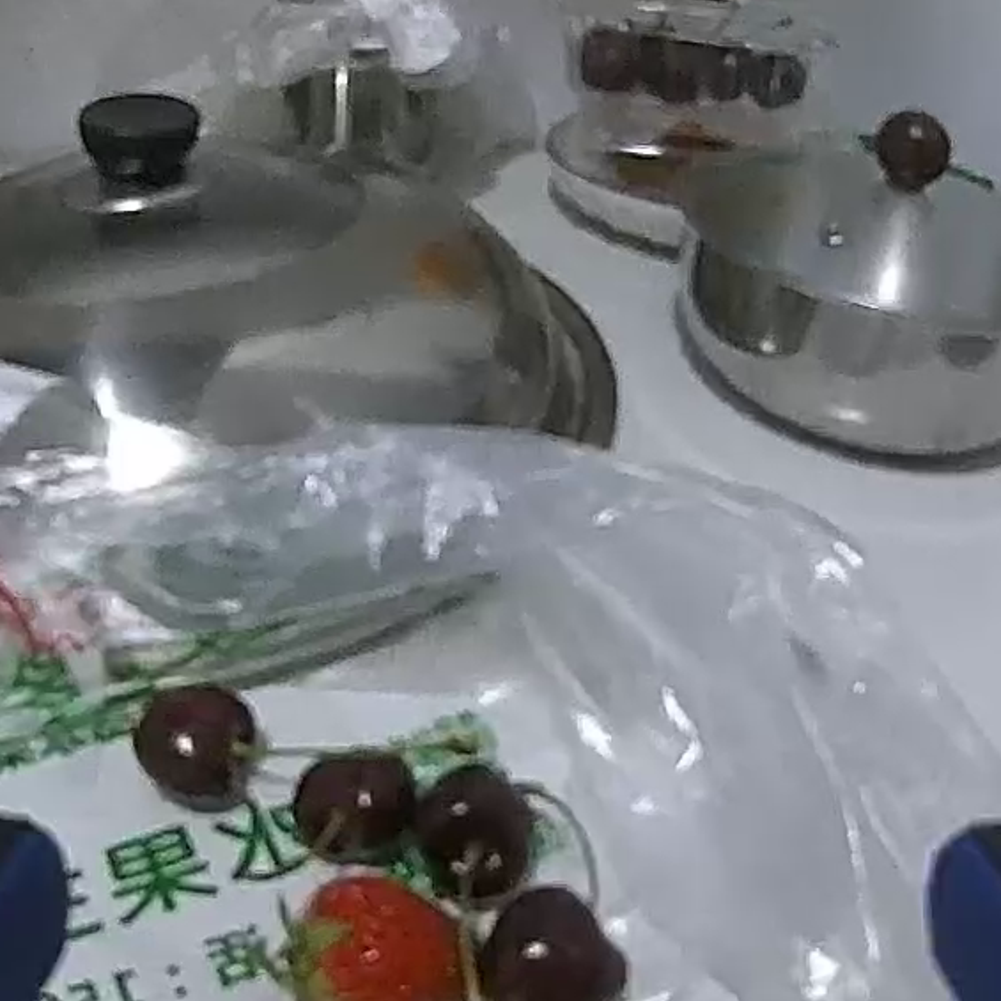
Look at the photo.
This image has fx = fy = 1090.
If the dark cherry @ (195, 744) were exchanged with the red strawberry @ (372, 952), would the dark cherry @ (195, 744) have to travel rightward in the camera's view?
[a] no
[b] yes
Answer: [b] yes
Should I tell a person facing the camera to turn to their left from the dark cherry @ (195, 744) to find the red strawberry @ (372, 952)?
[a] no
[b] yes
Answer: [b] yes
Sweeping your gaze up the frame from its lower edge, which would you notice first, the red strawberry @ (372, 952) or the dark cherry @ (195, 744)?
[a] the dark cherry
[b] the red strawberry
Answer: [b] the red strawberry
